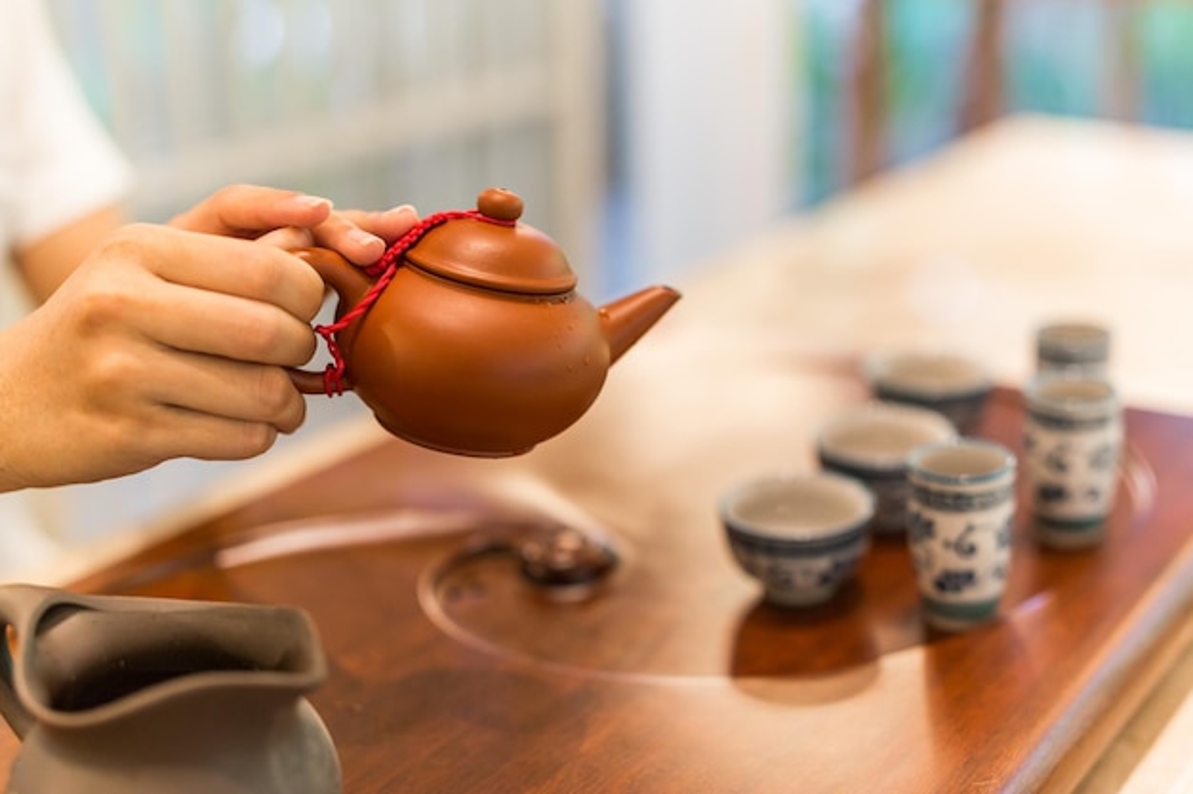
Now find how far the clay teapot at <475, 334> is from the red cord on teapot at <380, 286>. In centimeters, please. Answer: It comes to 3.7 cm.
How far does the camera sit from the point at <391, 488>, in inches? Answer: The depth is 46.0 in.
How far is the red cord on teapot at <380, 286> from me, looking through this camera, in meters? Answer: Close to 0.840 m.
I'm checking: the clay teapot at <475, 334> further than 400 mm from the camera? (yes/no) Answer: Yes.
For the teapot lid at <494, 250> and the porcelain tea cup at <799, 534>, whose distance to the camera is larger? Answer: The porcelain tea cup is deeper.
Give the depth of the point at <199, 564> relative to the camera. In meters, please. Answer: I'd estimate 1.076 m.
